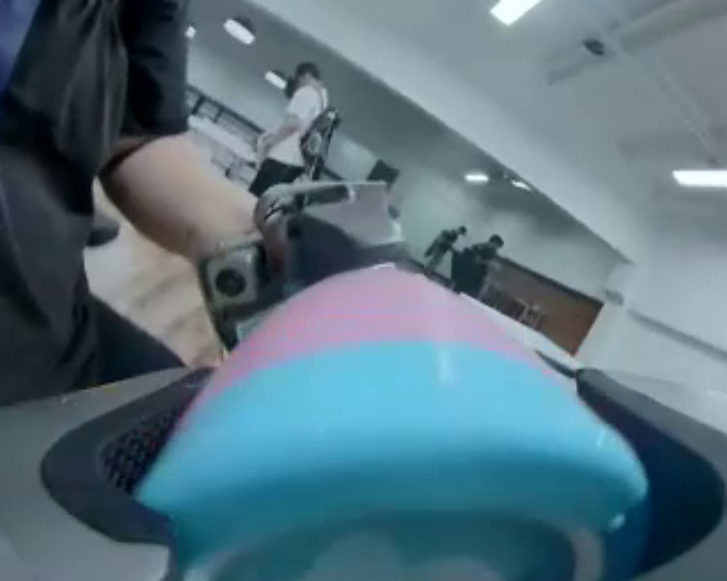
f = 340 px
From pixel (639, 133), how far is pixel (472, 181) (metres)?
Answer:
3.04 m
distance camera pixel (689, 142)
Report lengths in metres.
Answer:
3.19 m
Camera-to-pixel (602, 228) range (metres)?
Answer:
4.94 m
How far away from the viewer does pixel (698, 213) sit (metres)?
Answer:
4.20 m
What is the true 3D distance from pixel (698, 213) to pixel (689, 142) (metres)?
Answer:
1.76 m
Depth to pixel (190, 290), please. Report lengths in metres.
Answer:
2.00 m
How far away from the viewer does pixel (639, 133) sit (metres)?
Answer:
3.75 m
